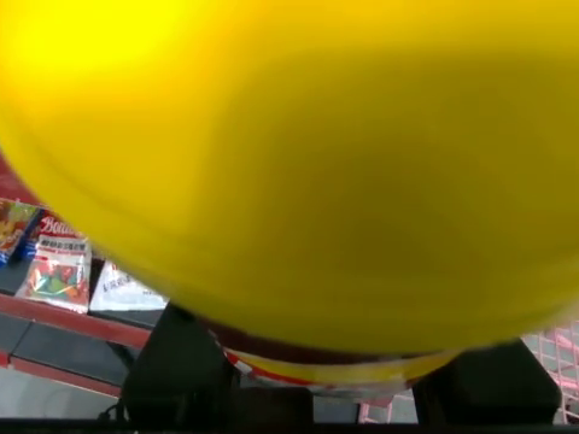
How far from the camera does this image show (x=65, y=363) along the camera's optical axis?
0.997 m

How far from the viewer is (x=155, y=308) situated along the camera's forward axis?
0.645 meters

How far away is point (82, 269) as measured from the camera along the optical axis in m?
0.656

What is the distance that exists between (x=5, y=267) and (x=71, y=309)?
14.9 centimetres

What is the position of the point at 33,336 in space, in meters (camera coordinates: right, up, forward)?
(-0.671, -0.314, 1.024)

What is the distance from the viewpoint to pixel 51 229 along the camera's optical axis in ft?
2.232

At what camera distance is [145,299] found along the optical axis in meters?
0.646

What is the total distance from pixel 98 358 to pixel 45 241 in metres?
0.464

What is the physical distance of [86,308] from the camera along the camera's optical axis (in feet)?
2.118

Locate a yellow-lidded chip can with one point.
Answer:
(310, 169)

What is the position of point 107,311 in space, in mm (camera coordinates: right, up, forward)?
(-298, -155, 644)

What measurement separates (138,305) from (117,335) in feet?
0.213

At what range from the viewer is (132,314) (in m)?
0.642

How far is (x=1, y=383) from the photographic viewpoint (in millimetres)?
1029
